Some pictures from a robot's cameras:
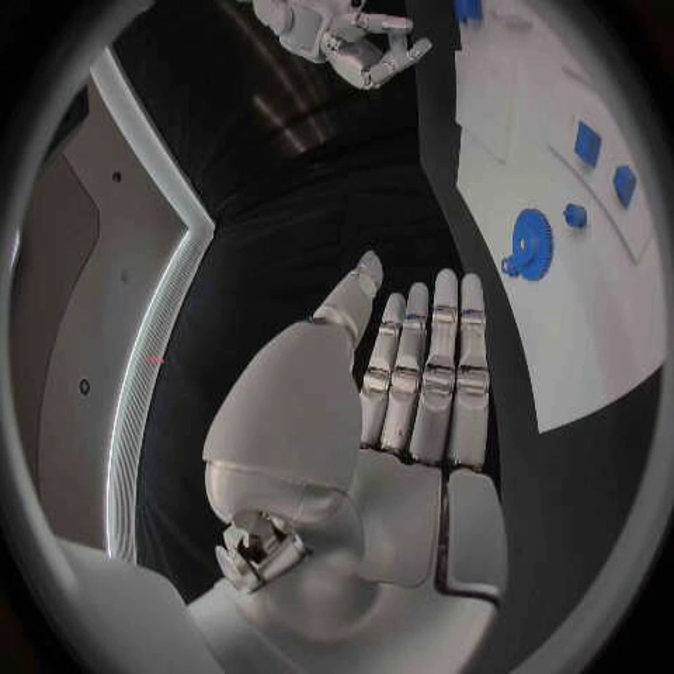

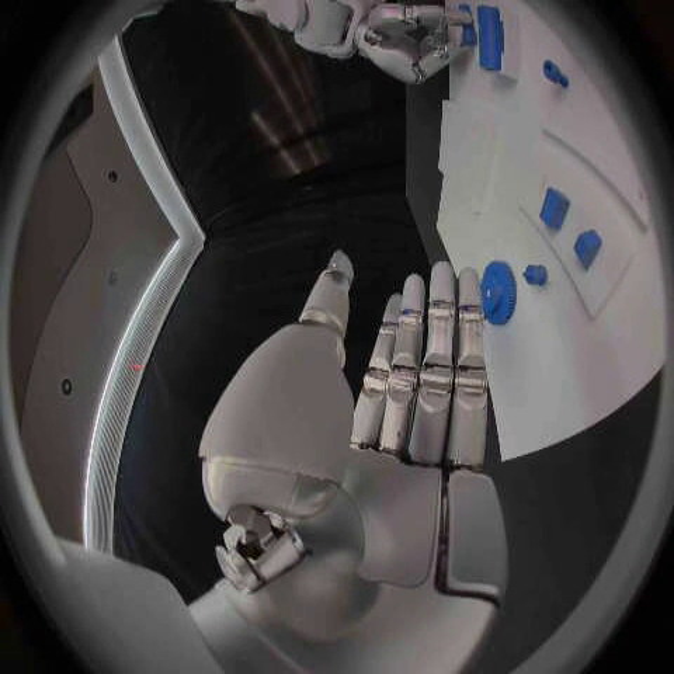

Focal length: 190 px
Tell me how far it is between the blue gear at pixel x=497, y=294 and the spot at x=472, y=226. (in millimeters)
105
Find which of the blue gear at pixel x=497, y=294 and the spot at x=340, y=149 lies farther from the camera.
spot at x=340, y=149
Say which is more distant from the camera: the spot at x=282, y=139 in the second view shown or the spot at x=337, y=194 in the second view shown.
spot at x=337, y=194 in the second view shown
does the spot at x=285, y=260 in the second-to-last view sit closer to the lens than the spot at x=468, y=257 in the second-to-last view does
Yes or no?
no
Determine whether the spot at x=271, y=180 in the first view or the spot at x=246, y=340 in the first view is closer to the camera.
spot at x=246, y=340 in the first view
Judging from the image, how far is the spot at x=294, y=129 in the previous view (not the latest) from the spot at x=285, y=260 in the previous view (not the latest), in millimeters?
791
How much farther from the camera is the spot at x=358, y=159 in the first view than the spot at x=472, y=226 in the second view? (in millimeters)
894
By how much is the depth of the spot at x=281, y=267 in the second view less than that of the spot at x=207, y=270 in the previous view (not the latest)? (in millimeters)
254
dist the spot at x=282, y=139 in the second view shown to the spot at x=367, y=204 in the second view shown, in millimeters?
713
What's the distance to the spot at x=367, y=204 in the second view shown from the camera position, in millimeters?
1217
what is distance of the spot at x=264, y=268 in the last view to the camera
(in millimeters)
1151
